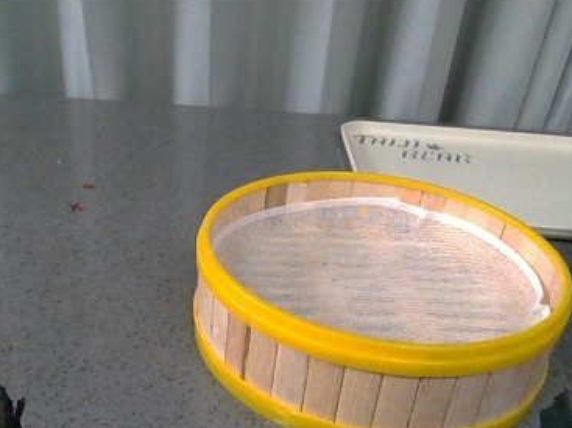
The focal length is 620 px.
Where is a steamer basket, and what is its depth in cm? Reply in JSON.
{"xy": [353, 389], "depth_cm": 29.8}
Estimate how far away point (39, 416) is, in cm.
32.6
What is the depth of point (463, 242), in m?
0.433
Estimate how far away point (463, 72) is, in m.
0.792
